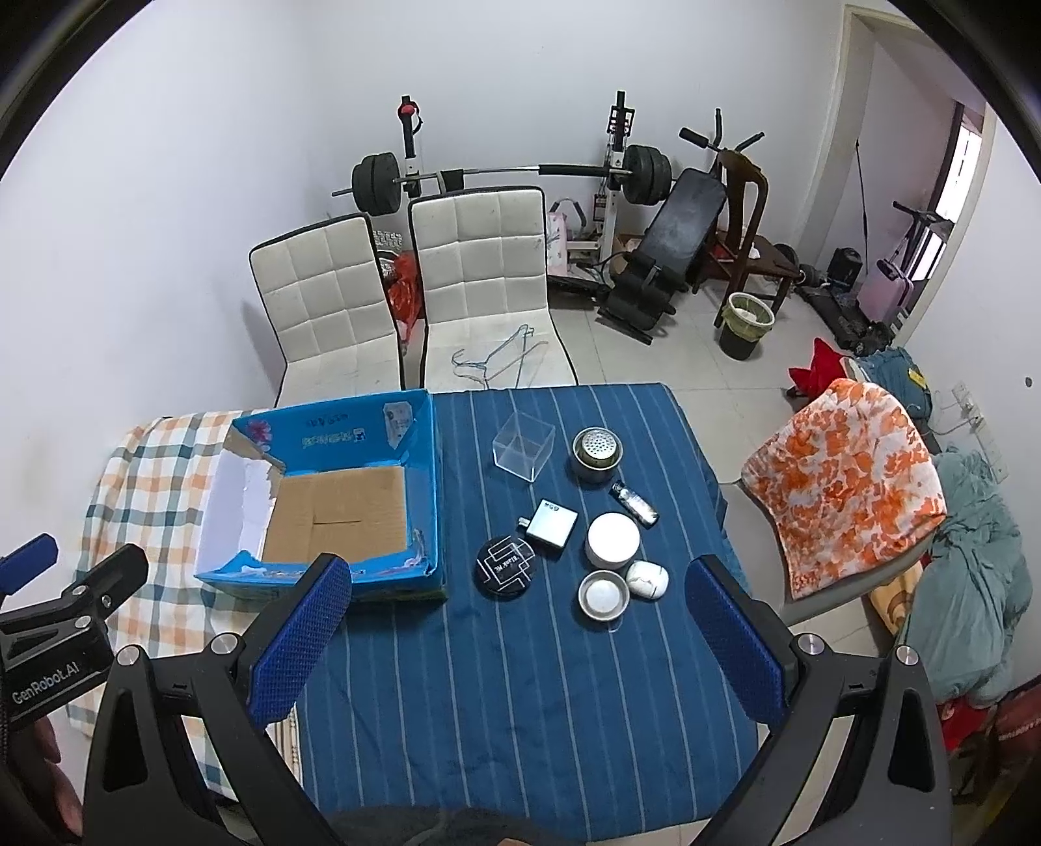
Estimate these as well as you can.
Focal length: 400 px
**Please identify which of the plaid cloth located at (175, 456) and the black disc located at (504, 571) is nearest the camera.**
It's the black disc.

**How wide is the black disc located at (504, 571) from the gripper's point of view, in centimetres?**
7.5cm

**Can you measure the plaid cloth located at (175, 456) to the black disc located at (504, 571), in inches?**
Just about 26.8in.

